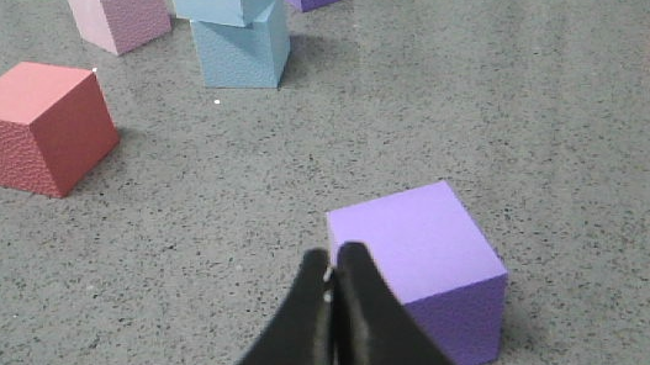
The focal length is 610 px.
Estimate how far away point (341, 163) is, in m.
0.403
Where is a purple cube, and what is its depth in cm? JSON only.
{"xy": [437, 263], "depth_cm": 25.3}
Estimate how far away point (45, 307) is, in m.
0.326
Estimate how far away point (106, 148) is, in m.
0.426
